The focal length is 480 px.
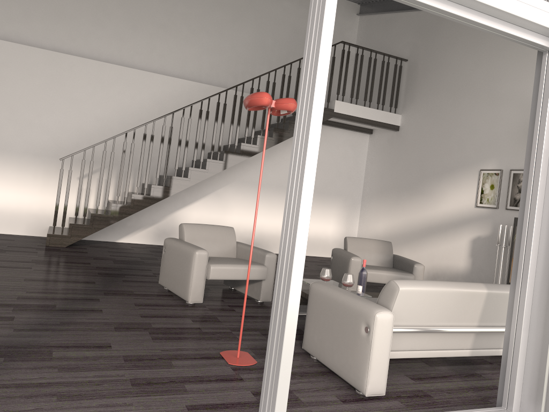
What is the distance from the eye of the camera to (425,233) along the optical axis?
326 inches

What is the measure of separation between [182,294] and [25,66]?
5185mm

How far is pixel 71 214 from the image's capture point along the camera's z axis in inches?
310

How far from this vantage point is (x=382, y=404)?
109 inches

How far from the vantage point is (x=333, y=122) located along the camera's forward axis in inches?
382

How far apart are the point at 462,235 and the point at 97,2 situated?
7659mm

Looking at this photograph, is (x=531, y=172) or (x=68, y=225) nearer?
(x=531, y=172)

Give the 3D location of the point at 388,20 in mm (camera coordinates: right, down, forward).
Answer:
(2410, -3530, 10051)

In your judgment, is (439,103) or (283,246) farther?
(439,103)

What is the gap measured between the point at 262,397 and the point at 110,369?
3.71 feet

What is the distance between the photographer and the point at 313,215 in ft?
31.8

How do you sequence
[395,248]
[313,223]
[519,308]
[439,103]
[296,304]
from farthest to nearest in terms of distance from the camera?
[313,223], [395,248], [439,103], [519,308], [296,304]

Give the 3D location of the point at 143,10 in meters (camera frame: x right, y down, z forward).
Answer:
(-2.53, -3.42, 9.19)

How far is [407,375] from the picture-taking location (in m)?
3.32

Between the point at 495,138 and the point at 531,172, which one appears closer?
the point at 531,172

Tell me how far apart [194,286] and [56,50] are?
6.25 m

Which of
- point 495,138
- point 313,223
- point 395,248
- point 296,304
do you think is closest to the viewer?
point 296,304

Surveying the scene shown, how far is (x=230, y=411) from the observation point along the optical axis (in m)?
2.44

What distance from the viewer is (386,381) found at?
284 centimetres

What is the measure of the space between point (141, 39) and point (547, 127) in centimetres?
808

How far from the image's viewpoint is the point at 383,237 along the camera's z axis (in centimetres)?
931

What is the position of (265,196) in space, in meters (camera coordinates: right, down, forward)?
(-0.17, 0.17, 9.26)

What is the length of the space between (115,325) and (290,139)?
20.9 ft
